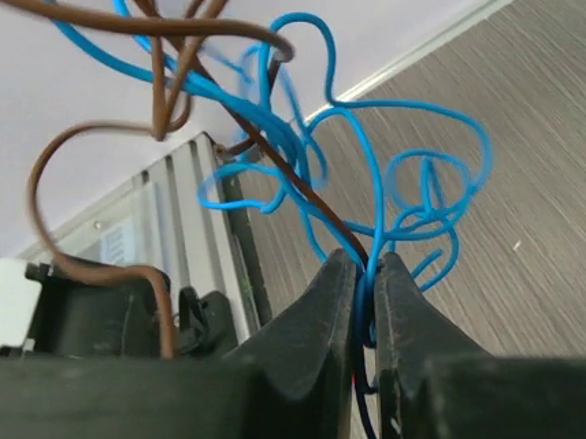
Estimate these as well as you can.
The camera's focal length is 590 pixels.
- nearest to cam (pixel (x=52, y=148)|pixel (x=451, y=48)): pixel (x=451, y=48)
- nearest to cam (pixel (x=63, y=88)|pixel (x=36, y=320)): pixel (x=36, y=320)
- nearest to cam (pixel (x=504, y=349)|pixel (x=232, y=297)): pixel (x=504, y=349)
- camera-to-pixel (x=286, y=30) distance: 56 cm
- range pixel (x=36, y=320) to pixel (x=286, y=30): 37 cm
